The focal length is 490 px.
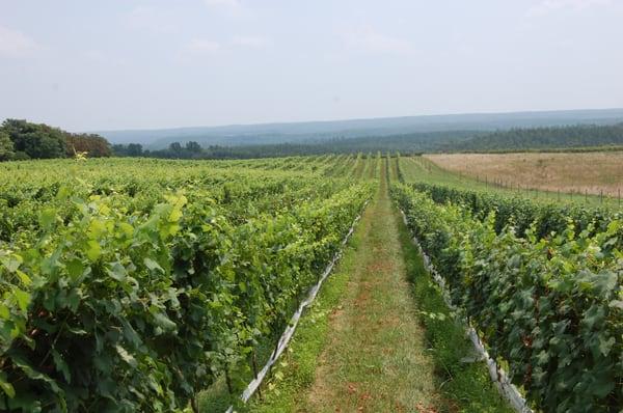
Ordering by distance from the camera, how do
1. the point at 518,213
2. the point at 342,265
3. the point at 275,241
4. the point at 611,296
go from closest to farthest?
the point at 611,296, the point at 275,241, the point at 342,265, the point at 518,213

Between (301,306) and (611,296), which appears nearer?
(611,296)

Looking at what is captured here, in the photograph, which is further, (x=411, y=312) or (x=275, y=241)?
(x=411, y=312)

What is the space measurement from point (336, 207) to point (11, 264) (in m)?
12.4

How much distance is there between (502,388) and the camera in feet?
20.4

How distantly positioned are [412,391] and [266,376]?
2.03 m

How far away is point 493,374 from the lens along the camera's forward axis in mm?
6668

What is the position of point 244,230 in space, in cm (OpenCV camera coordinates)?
(-83, 30, 606)

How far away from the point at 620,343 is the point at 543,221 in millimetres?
14948

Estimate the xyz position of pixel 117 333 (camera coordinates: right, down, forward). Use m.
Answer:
(-1.11, 0.73, 2.79)

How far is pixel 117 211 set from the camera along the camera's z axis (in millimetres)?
3623

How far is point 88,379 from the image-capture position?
8.89 ft

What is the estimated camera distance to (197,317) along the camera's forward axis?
4207 millimetres

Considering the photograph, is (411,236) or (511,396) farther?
(411,236)

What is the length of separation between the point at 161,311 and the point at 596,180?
54870 millimetres

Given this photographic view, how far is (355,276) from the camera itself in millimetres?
13656

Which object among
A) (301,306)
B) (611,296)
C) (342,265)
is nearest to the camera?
(611,296)

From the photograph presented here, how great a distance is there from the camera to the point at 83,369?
8.92 feet

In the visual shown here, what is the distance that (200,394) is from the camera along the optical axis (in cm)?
624

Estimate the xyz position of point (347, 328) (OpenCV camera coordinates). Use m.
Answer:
(0.68, 2.30, 9.18)

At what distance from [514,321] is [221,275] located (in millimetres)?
2990

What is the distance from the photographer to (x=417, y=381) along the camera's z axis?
6879 millimetres

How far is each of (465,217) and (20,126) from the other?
255 ft
